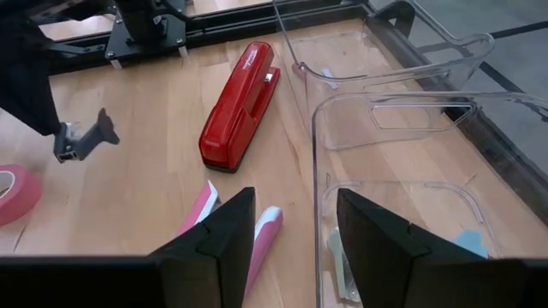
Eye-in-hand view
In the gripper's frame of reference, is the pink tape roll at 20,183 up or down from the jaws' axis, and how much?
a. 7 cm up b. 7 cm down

b.

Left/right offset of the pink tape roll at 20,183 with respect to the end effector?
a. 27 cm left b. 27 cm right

a.

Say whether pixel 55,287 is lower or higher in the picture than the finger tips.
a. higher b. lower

b.

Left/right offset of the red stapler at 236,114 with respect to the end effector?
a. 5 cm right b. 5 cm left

b.

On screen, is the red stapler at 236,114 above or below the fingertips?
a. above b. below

a.

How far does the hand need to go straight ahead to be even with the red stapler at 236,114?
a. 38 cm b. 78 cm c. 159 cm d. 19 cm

d.

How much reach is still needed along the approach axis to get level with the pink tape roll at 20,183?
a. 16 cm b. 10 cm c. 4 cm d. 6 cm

a.

